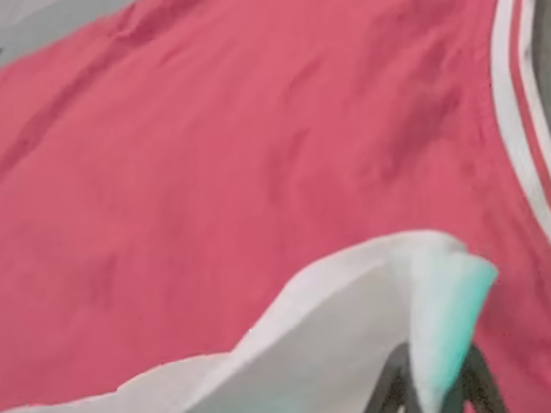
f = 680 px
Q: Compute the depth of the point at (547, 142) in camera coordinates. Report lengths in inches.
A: 8.0 inches.
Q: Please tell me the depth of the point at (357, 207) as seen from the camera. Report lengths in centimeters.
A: 22.8 centimeters.
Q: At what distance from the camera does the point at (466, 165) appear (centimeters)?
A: 21.1 centimeters.
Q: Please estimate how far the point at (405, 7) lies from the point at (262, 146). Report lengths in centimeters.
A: 7.5 centimeters.
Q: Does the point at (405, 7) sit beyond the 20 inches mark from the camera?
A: No.
